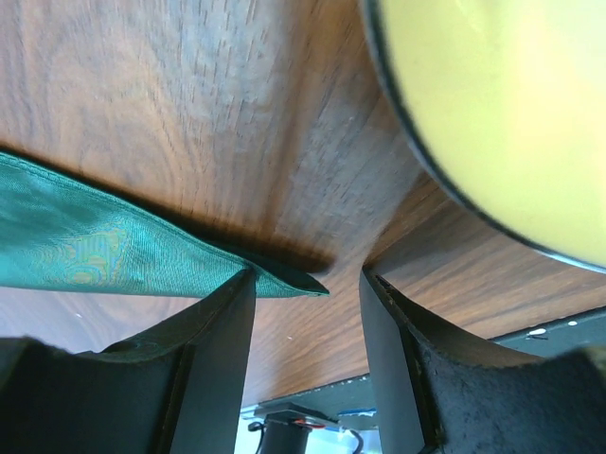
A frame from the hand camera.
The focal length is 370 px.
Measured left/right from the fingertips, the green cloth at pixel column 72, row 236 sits 11 centimeters to the left.
